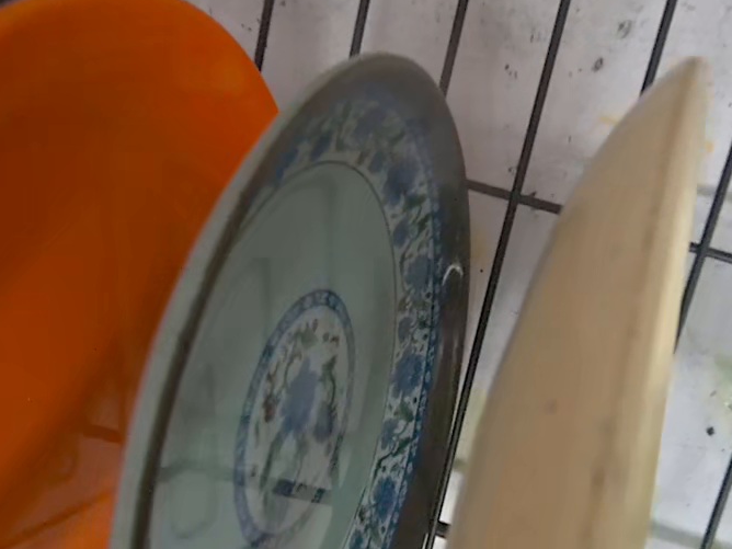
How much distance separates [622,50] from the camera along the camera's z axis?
20.2 cm

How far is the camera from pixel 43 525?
16.0 cm

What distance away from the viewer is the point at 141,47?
15.7 centimetres

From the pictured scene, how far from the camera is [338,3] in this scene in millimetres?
220

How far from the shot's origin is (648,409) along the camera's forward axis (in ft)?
0.223

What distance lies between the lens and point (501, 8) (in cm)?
20.8

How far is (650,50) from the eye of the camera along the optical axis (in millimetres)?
200

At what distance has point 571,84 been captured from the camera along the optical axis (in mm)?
207

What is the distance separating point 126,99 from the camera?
0.521ft
